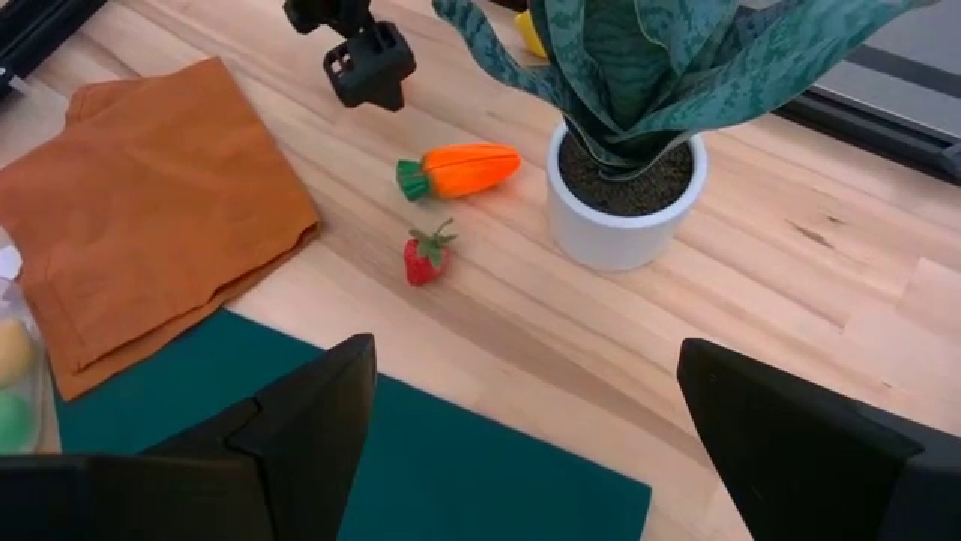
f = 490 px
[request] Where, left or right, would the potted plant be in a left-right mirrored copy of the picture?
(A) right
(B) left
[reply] (B) left
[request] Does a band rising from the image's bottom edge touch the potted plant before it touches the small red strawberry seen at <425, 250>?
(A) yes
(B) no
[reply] (B) no
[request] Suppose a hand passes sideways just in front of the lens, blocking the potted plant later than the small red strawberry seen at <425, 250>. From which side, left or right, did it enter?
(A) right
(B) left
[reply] (B) left
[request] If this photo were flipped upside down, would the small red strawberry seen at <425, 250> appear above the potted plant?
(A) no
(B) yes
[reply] (B) yes
